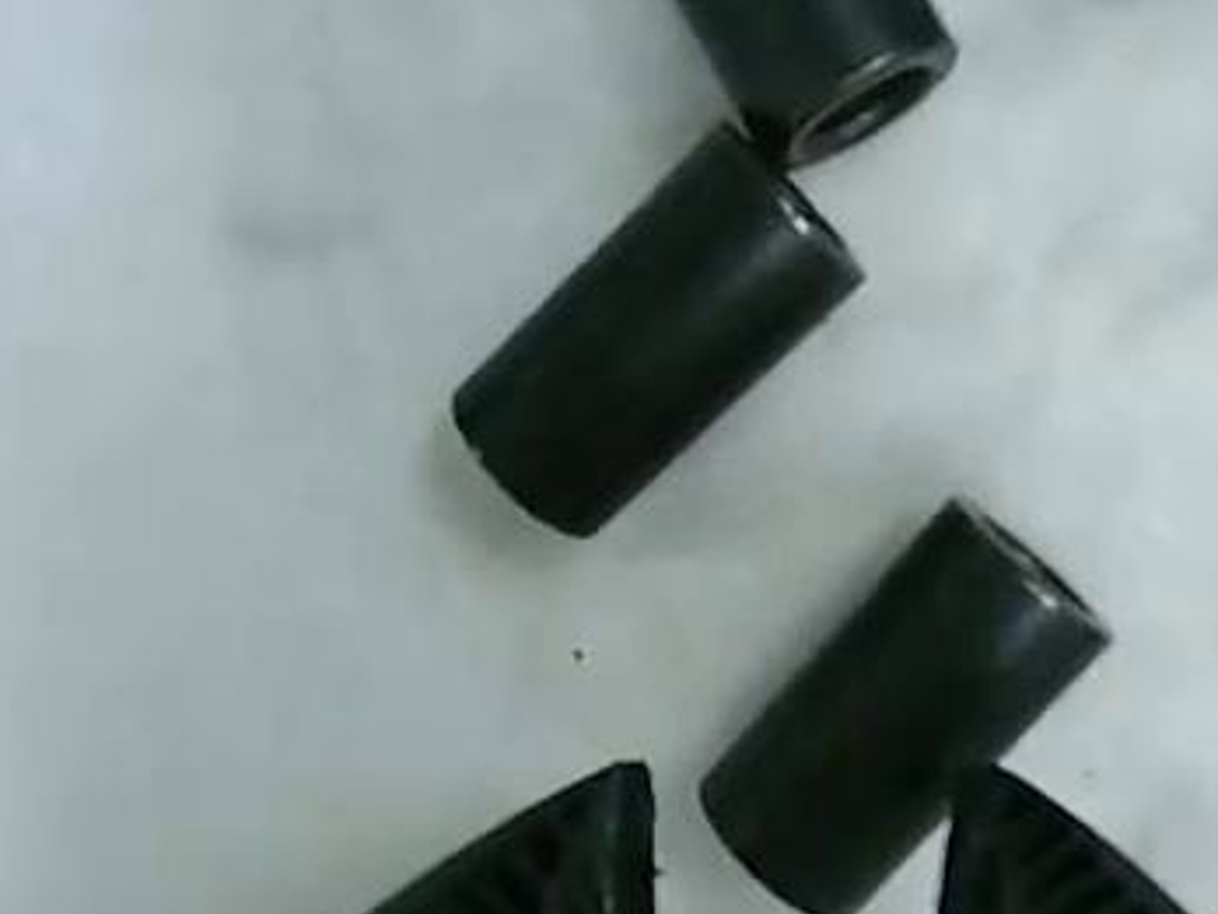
Give me the longest visible dimension of the black sleeve. A rough figure will do.
Answer:
3 cm
Is the black sleeve small enough across to fit a 3 cm opening?
Answer:
Yep
Which one is deeper in the image, the black sleeve or the white table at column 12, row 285?
Answer:
The white table
What is the direct line distance between the white table and the black sleeve at column 908, row 702? A rough figure will do.
Answer:
10 cm
